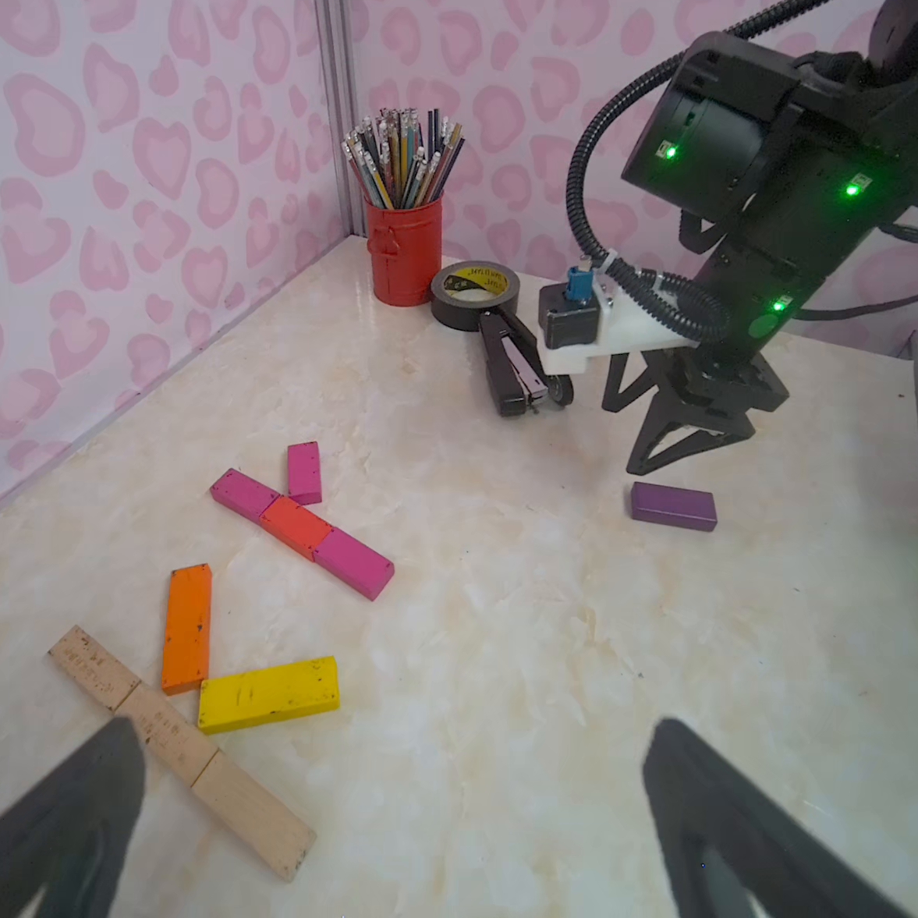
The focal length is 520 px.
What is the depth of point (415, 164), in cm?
55.8
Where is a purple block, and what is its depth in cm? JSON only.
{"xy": [661, 503], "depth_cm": 42.1}
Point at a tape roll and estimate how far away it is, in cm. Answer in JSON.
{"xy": [473, 285], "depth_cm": 65.7}
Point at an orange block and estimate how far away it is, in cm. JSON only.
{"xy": [187, 623], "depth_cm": 38.3}
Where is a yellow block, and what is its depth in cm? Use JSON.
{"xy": [286, 692], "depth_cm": 34.5}
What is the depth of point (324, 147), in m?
0.751
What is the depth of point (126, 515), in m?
0.474
